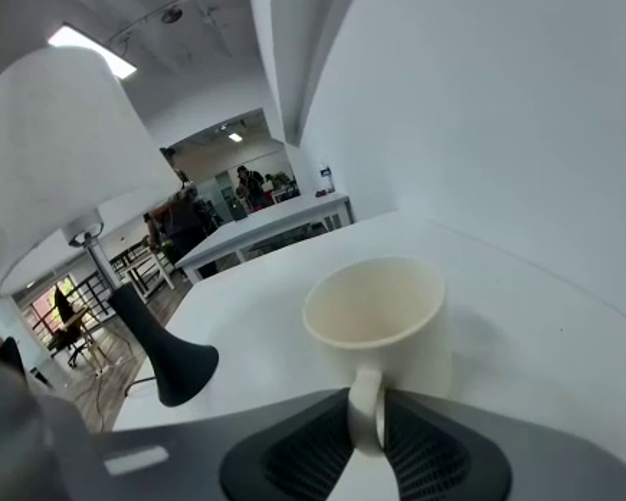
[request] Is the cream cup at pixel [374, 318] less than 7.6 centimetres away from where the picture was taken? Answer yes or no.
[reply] no
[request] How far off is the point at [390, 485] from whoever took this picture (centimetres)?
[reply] 7.9
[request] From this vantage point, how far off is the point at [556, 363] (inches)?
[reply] 3.4
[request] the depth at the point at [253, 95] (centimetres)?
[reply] 313.1
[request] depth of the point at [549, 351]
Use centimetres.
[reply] 9.6
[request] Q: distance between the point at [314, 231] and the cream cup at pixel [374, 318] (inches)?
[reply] 131.3
